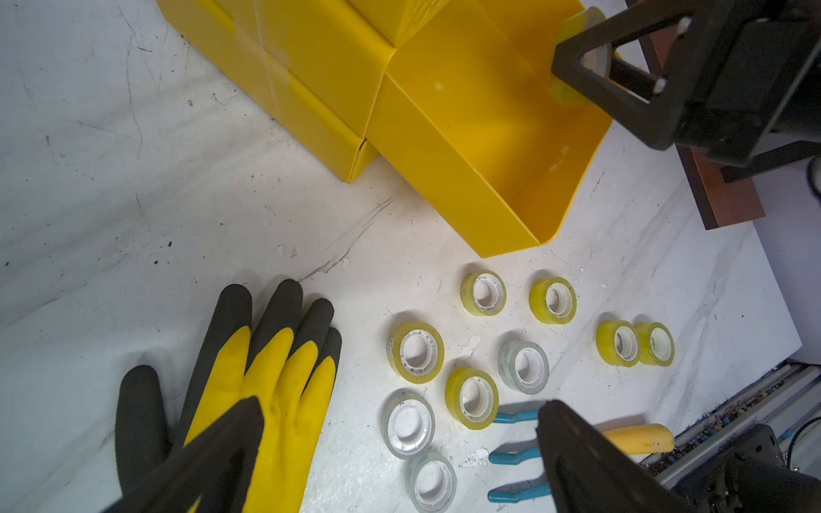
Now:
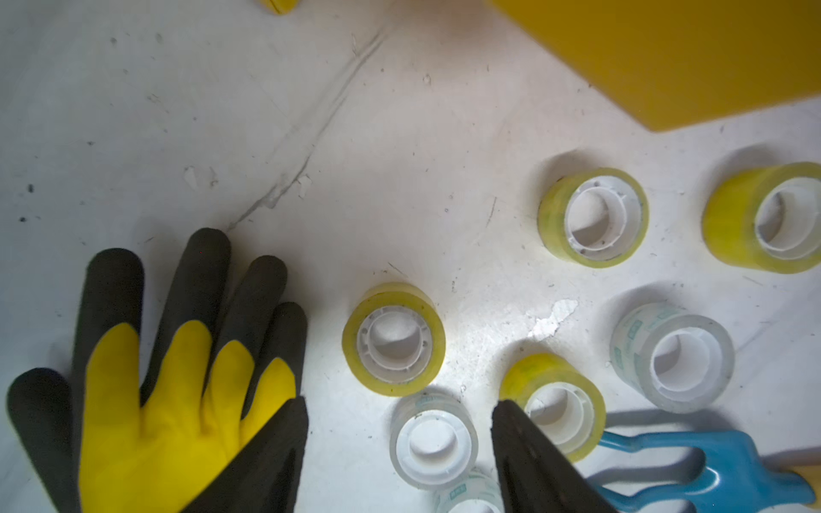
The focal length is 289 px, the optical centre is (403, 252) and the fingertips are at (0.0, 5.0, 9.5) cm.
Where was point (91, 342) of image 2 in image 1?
[227, 335]
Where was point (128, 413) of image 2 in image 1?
[237, 382]
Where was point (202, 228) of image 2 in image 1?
[287, 279]
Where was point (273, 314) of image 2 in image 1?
[329, 330]
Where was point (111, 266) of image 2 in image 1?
[238, 293]
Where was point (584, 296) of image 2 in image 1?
[483, 335]
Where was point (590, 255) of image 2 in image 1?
[484, 310]
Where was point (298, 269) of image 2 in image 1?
[338, 307]
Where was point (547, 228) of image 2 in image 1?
[465, 297]
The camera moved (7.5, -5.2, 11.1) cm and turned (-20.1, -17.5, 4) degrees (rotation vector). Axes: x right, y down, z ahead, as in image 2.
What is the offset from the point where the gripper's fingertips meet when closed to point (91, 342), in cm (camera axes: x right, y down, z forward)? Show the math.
Same point in image 1: (227, 335)
Lens distortion: small
With the camera's turn undone = (227, 335) rotated by (20.1, 17.5, -4) degrees = (338, 235)
Parallax in x = 338 - 91 = 247 px
Pixels from centre = 338 - 403 = -65 px
Depth = (focal length * move right - pixels from centre * move ahead) / parallax = (289 * 7.5 - (-65) * 11.1) / 247 = (2167.5 - (-721.5)) / 247 = 2889 / 247 = 11.7 cm
Right of the camera ≈ -12.7 cm
Down from the camera ≈ 3.4 cm
From the fingertips = (right, down, depth) - fingertips = (-12.7, 3.4, 11.7) - (0.0, 5.0, 9.5) = (-12.7, -1.6, 2.2) cm
Would the fingertips close on that exact spot? no
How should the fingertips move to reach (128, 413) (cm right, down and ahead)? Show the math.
Same point in image 1: (237, 382)
Lens distortion: small
With the camera's turn undone = (237, 382) rotated by (20.1, 17.5, -4) degrees = (353, 271)
Parallax in x = 353 - 128 = 225 px
Pixels from centre = 353 - 403 = -50 px
Depth = (focal length * move right - pixels from centre * move ahead) / parallax = (289 * 7.5 - (-50) * 11.1) / 225 = (2167.5 - (-555)) / 225 = 2722.5 / 225 = 12.1 cm
Right of the camera ≈ -11.6 cm
Down from the camera ≈ 6.3 cm
From the fingertips = (right, down, depth) - fingertips = (-11.6, 6.3, 12.1) - (0.0, 5.0, 9.5) = (-11.6, 1.3, 2.6) cm
Would the fingertips close on that exact spot? no
